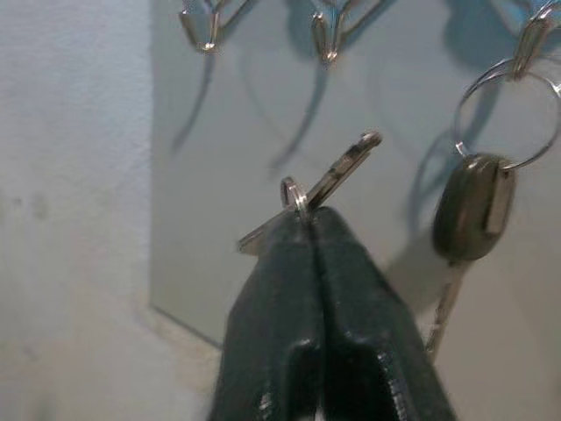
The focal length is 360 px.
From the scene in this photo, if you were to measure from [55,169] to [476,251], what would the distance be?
29.7cm

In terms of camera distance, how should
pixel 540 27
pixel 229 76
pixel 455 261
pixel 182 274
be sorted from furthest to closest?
pixel 182 274, pixel 229 76, pixel 455 261, pixel 540 27

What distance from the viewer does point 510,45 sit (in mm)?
101

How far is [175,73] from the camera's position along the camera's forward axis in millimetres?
179

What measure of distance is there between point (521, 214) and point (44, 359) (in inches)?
18.41

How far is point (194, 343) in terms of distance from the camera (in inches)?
8.70

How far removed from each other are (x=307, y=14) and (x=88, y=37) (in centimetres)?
15.8

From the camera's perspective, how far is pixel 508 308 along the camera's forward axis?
11.5 centimetres

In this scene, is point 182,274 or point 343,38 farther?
point 182,274

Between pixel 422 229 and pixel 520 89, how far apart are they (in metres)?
0.051

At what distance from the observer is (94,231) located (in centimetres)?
26.5

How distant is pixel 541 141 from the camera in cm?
10.2

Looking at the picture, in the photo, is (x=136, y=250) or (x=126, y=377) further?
(x=126, y=377)

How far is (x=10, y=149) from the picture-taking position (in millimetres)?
324

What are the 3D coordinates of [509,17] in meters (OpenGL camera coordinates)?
(0.064, 0.053, -0.100)

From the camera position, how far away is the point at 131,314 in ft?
0.846

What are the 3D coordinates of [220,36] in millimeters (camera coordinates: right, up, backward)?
(-27, 76, -158)

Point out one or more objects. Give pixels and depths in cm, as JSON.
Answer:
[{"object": "dark plastic-headed key", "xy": [468, 206], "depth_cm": 11.1}, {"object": "small flat silver metal key", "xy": [337, 171], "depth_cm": 11.6}]
